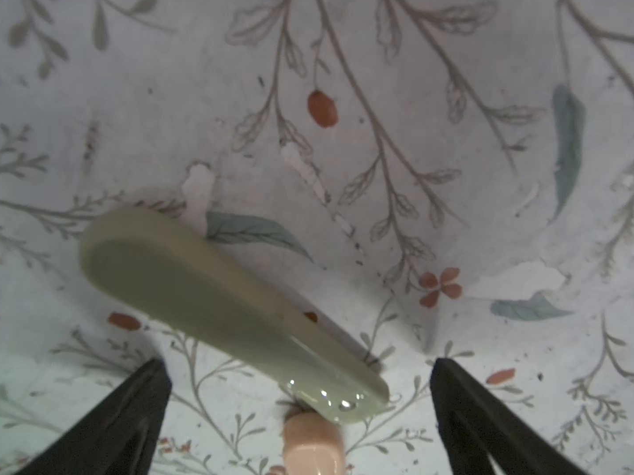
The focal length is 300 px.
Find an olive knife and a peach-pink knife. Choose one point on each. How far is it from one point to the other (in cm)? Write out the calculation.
Olive knife: pixel (224, 304), depth ≈ 7.5 cm
Peach-pink knife: pixel (314, 445), depth ≈ 10.2 cm
Difference across the image ≈ 5.9 cm
Depth difference = 10.2 - 7.5 = 2.7 cm
Total distance = √(difference across the image² + depth difference²) = √(5.9² + 2.7²) = 6.5 cm
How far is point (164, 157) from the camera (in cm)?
6.7
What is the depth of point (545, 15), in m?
0.061
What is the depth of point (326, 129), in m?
0.068
